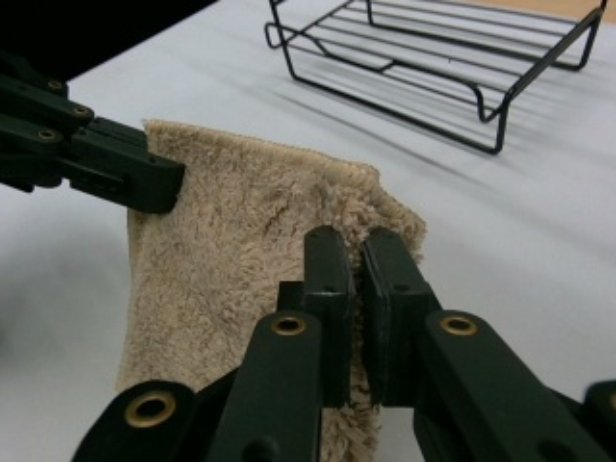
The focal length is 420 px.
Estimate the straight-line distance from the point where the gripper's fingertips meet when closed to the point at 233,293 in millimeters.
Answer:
56

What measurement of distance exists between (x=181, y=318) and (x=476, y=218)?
0.161 meters

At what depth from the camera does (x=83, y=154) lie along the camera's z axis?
0.503 feet

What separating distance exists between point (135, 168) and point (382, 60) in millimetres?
272

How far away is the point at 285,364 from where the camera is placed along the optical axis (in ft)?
0.198

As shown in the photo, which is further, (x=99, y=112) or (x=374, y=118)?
(x=99, y=112)

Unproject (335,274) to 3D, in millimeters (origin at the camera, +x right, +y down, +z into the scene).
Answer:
(5, 8, 81)

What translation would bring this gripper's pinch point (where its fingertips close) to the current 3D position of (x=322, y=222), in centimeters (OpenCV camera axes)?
(-0.6, -0.9, 0.3)

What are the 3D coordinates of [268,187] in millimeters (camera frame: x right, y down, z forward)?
(-13, -14, 137)

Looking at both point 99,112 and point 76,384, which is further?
point 99,112

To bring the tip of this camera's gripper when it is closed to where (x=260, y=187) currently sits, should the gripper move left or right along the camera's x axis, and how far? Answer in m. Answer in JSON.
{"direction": "left", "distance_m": 0.026}

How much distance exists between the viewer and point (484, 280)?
20.4 cm

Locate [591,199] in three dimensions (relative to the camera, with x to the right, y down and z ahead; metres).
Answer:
(0.152, -0.017, 0.220)

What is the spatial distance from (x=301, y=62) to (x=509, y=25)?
183 mm

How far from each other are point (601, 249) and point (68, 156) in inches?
9.39

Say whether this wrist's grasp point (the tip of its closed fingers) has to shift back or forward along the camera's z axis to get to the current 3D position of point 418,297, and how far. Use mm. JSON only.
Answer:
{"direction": "back", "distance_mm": 38}

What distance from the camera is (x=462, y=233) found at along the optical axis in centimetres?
22.4

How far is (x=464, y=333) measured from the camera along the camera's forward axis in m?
0.066

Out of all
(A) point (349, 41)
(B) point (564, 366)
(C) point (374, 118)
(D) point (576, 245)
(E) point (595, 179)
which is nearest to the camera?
(B) point (564, 366)

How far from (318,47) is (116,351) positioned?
317 millimetres

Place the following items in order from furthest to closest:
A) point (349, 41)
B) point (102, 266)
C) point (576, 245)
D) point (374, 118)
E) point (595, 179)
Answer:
point (349, 41) > point (374, 118) > point (102, 266) > point (595, 179) > point (576, 245)

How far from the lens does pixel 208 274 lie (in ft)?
0.527

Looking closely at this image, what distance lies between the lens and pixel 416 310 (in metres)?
0.075

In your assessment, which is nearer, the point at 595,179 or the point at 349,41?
the point at 595,179

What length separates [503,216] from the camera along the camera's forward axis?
0.226 m

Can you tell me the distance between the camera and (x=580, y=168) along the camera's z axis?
0.772 feet

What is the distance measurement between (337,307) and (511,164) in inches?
8.54
